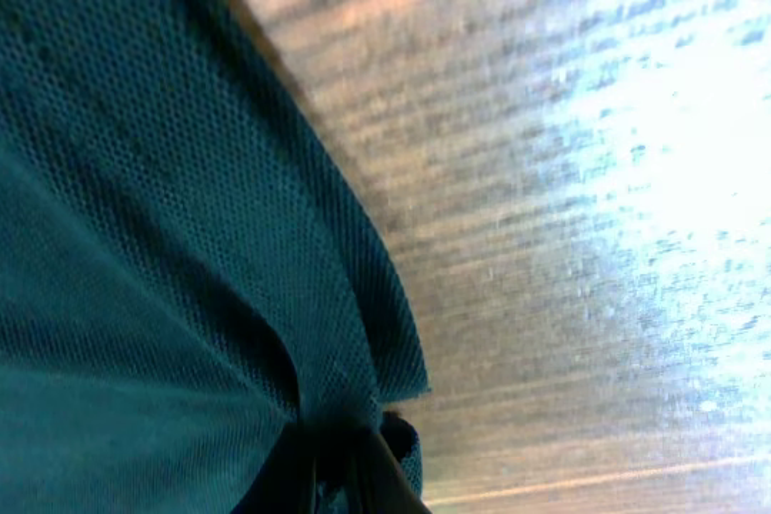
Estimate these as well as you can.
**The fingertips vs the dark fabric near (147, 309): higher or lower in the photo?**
lower

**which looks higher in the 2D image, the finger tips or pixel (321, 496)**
the finger tips

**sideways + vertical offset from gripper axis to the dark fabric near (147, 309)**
left 0.031 m; up 0.032 m

